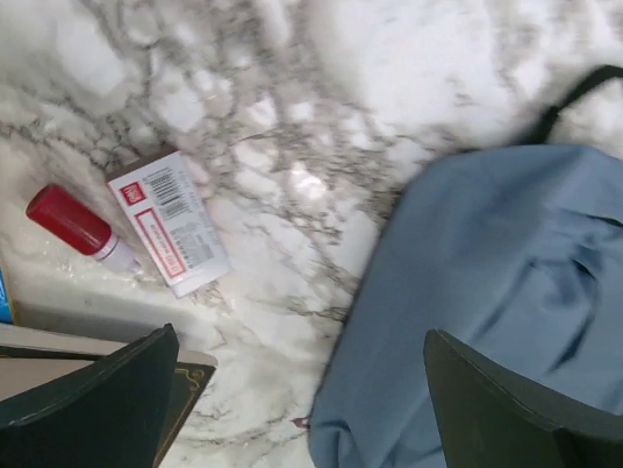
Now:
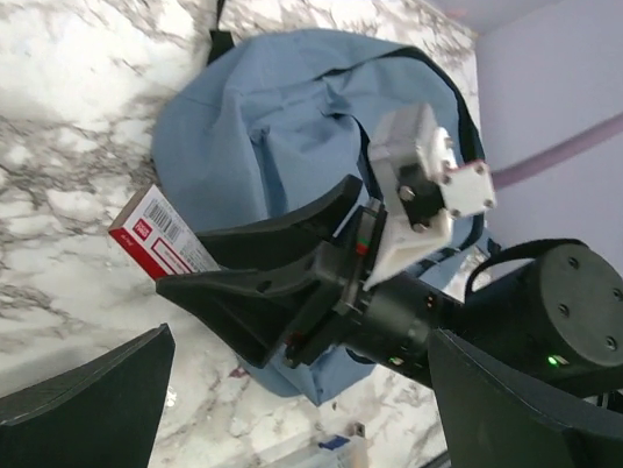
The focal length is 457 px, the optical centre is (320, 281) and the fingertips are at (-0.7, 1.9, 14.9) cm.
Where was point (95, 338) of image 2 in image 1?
[220, 320]
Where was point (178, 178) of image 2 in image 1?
[415, 239]
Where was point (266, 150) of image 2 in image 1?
[516, 280]
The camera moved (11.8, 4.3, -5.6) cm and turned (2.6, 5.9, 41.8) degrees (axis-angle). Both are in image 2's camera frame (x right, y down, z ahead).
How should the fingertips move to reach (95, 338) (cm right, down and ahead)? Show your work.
In image 1: (220, 320)
Lens distortion: small
With the camera's turn undone = (220, 320) rotated by (-2.6, -5.9, -41.8) degrees = (234, 416)
Disparity in x = 234 - 95 = 139 px
Pixels from centre = 234 - 320 = -86 px
Depth = (focal length · move right - pixels from centre · move ahead) / disparity = (457 · 11.8 - (-86) · (-5.6)) / 139 = (5392.6 - 481.6) / 139 = 4911 / 139 = 35.3 cm
Right of the camera = (x - centre x) · depth / focal length = (95 - 320) · 35.3 / 457 = -17.4 cm
Down from the camera = (y - centre y) · depth / focal length = (338 - 281) · 35.3 / 457 = 4.4 cm
Offset = (right, down, depth) - fingertips = (-17.4, 4.4, 35.3) - (-0.7, 1.9, 14.9) = (-16.7, 2.5, 20.4) cm
Between the fingers? no
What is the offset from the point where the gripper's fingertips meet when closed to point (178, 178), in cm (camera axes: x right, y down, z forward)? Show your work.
In image 1: (415, 239)
Lens distortion: small
With the camera's turn undone = (415, 239) rotated by (-2.6, -5.9, -41.8) degrees = (327, 223)
Disparity in x = 327 - 178 = 149 px
Pixels from centre = 327 - 320 = 7 px
Depth = (focal length · move right - pixels from centre · move ahead) / disparity = (457 · 11.8 - 7 · (-5.6)) / 149 = (5392.6 - (-39.2)) / 149 = 5431.8 / 149 = 36.5 cm
Right of the camera = (x - centre x) · depth / focal length = (178 - 320) · 36.5 / 457 = -11.3 cm
Down from the camera = (y - centre y) · depth / focal length = (178 - 281) · 36.5 / 457 = -8.2 cm
Offset = (right, down, depth) - fingertips = (-11.3, -8.2, 36.5) - (-0.7, 1.9, 14.9) = (-10.6, -10.1, 21.6) cm
Between the fingers? no
